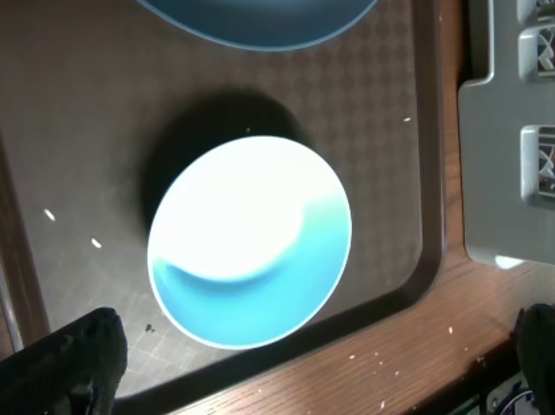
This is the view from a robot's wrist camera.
TCP centering move for the brown serving tray at column 89, row 90: left by 12 cm; up by 1 cm
range to the blue plate at column 248, row 249 from gripper tips: 20 cm
estimated depth of the brown serving tray at column 89, row 90: 23 cm
